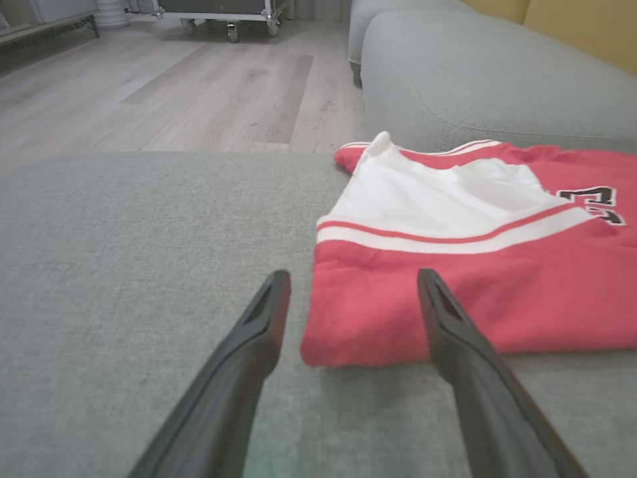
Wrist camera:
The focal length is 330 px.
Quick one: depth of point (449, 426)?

105 millimetres

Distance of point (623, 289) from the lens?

132 millimetres

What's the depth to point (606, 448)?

95 millimetres

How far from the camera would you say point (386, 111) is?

657 millimetres

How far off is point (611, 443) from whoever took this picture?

96 millimetres

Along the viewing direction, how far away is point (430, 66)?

599 millimetres

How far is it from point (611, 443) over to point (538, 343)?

40 millimetres

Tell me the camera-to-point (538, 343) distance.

119 millimetres

